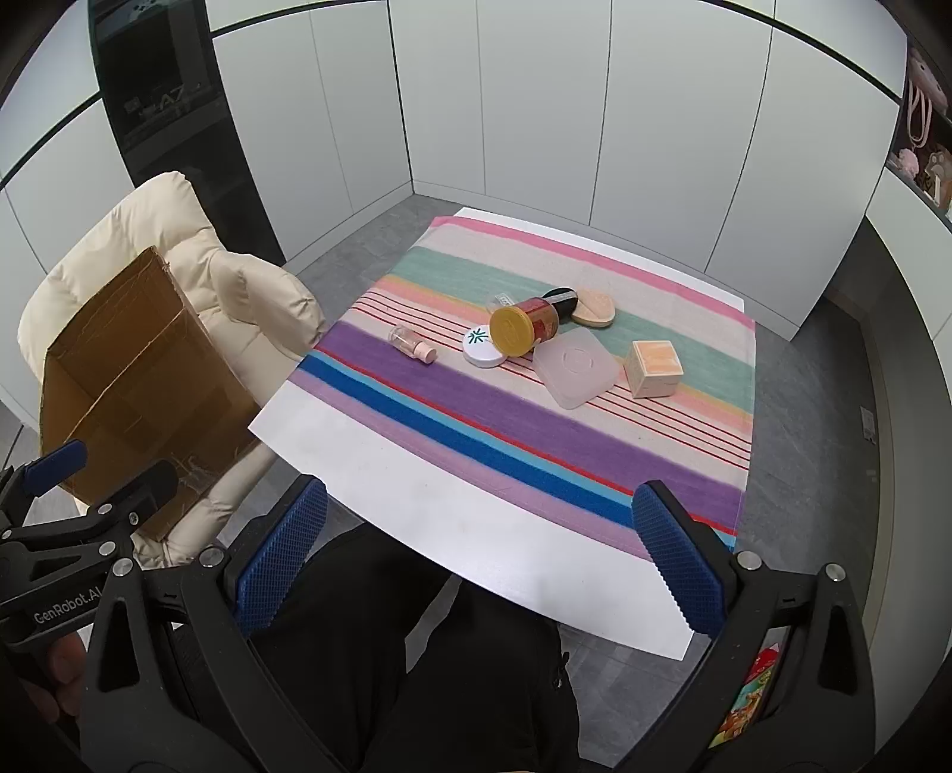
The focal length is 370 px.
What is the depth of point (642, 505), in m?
0.100
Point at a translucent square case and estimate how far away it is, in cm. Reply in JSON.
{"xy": [572, 367], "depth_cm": 39.6}
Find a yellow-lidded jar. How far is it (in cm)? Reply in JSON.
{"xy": [520, 326], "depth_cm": 38.4}
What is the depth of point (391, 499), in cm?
34.1
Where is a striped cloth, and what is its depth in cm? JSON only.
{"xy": [535, 428], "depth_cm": 37.9}
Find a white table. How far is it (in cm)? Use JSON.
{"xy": [369, 452], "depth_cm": 37.2}
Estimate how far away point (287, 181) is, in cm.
106.1
